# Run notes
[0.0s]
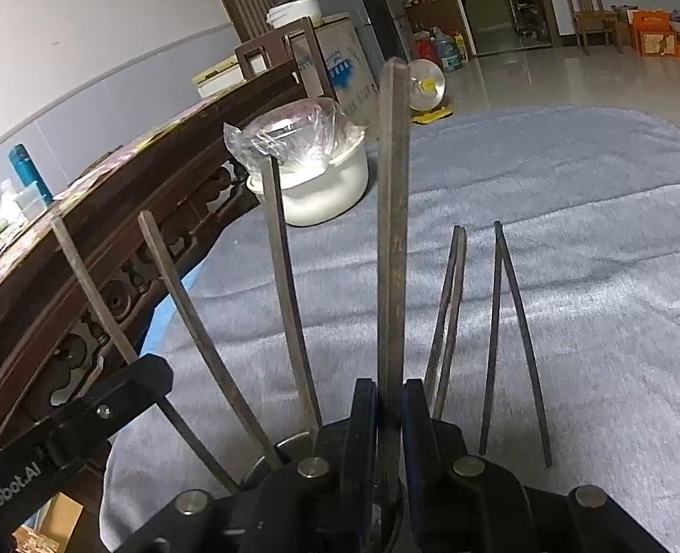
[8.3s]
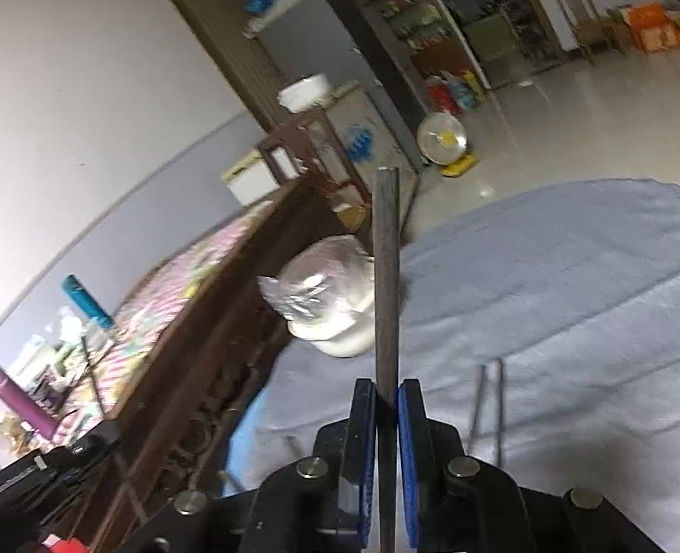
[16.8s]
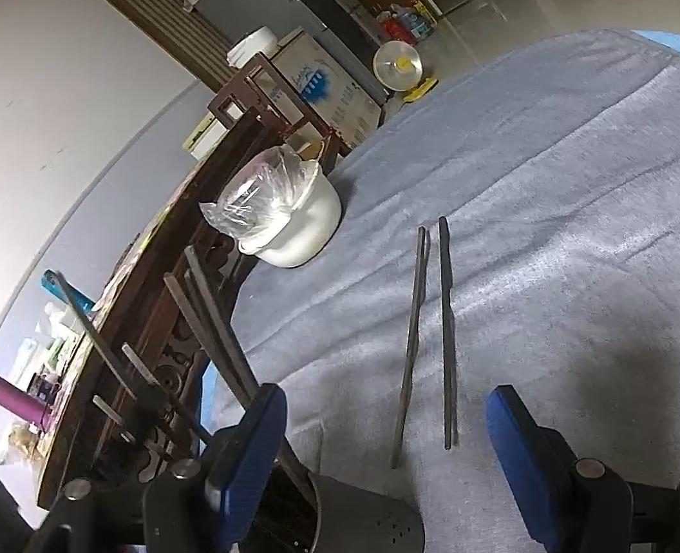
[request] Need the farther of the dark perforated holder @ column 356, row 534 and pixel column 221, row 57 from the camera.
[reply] pixel column 221, row 57
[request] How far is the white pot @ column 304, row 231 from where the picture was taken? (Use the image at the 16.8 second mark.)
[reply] 56.2 cm
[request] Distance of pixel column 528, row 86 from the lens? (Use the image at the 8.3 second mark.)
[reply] 339.1 cm
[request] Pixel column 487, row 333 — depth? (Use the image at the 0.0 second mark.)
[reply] 29.3 cm
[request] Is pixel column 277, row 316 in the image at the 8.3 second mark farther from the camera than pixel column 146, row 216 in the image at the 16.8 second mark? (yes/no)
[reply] no
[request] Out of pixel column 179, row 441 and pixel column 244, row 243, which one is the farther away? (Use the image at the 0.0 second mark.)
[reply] pixel column 244, row 243
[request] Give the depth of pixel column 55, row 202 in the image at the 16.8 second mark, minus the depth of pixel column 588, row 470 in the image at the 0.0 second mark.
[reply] 121.0 cm
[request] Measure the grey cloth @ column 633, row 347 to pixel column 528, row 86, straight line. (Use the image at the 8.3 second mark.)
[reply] 401.4 cm
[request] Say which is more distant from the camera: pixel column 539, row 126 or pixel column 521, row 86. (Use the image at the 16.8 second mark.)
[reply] pixel column 521, row 86
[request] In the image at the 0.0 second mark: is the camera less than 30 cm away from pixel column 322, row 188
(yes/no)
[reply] no
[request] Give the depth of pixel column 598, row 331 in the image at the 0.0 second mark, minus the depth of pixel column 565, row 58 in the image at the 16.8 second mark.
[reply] -18.5 cm
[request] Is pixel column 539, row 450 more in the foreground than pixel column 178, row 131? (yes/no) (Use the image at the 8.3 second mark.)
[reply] yes
